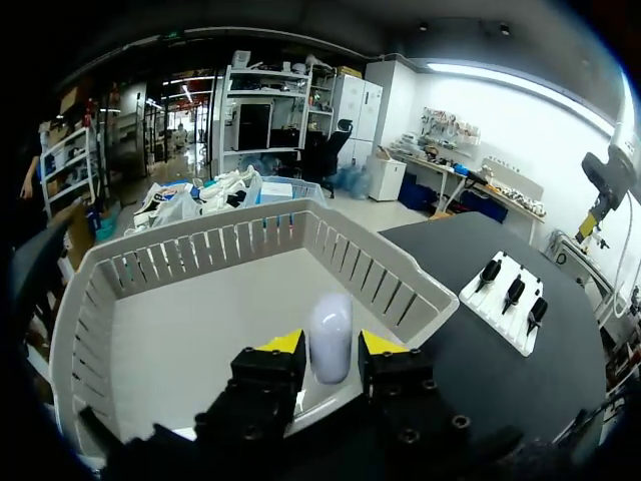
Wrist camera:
Which has the larger distance to the camera, the spot at (387, 404) or the box at (251, 246)? Answer in a sentence.
=> That's the box at (251, 246).
Hey, which is nearer the camera, the spot at (266, 167) or the spot at (361, 248)? Tell me briefly.
=> Closer: the spot at (361, 248)
Determine whether the spot at (429, 387) is positioned farther from the camera than the spot at (234, 274).
=> No
What's the depth to the spot at (403, 109)? I need it in millimeters. Answer in a sentence.
=> It's 3095 millimetres away.
So how far away from us is the spot at (350, 183) in this picture? I need it in millimeters. Answer in a sentence.
=> Its depth is about 2932 millimetres.
